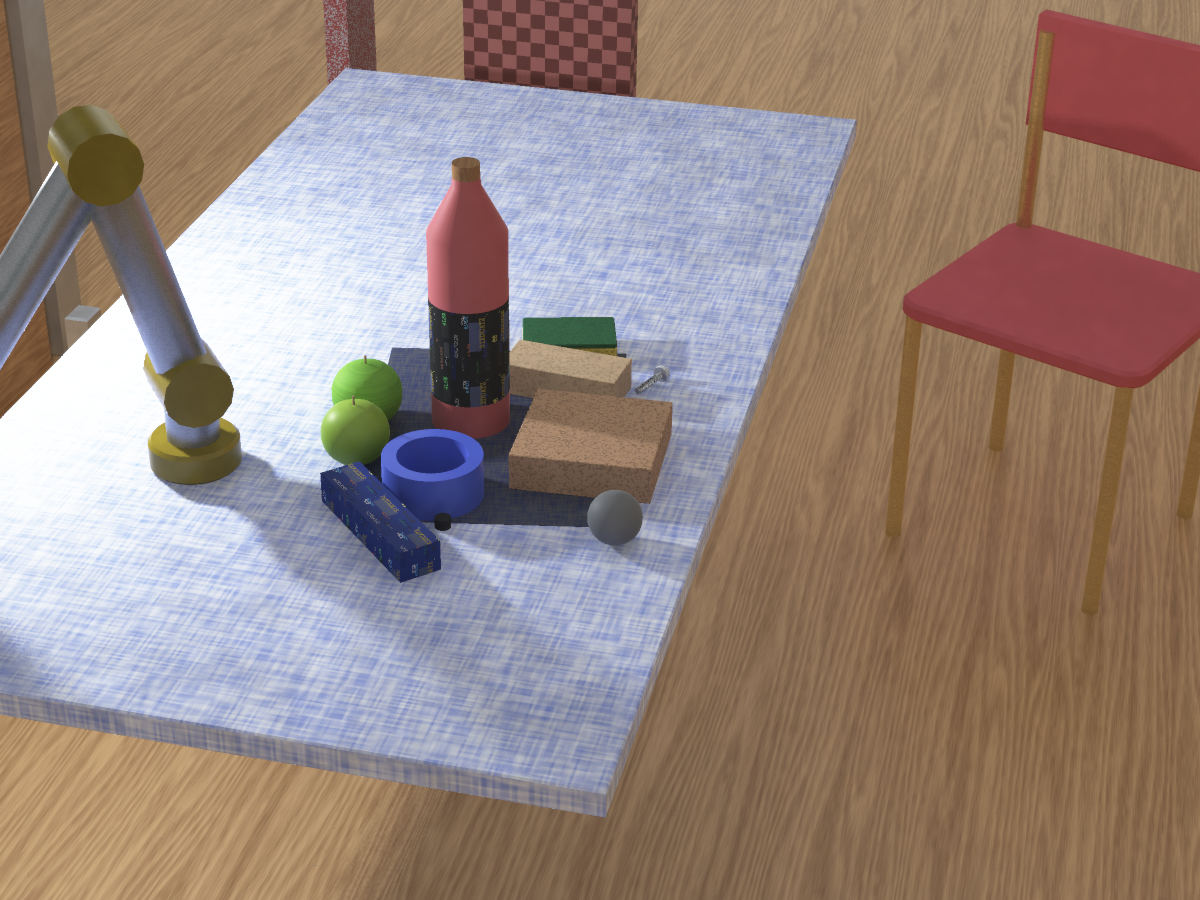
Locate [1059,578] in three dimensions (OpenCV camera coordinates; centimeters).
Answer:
(78.6, 22.0, 364.4)

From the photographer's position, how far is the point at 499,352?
2324 millimetres

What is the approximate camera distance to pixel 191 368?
7.235 ft

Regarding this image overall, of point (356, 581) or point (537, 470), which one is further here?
point (537, 470)

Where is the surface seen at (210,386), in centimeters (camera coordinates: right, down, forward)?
(-40.7, -6.6, 222.5)

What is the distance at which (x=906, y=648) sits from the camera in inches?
136.32

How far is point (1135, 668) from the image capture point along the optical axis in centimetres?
342.4

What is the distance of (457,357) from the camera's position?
90.95 inches

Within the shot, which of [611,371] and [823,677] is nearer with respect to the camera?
[611,371]

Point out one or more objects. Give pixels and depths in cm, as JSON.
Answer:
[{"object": "bolt", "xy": [658, 376], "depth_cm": 246.7}]

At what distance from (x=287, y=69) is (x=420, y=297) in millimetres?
3201

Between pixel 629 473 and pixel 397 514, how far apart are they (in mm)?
252

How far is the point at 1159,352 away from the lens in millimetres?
3376

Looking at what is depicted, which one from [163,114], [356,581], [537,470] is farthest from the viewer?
[163,114]

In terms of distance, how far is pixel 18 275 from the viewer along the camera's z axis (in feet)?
6.873

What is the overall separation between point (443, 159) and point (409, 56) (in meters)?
2.842

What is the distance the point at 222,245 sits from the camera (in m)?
2.783

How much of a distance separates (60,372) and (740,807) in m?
1.215
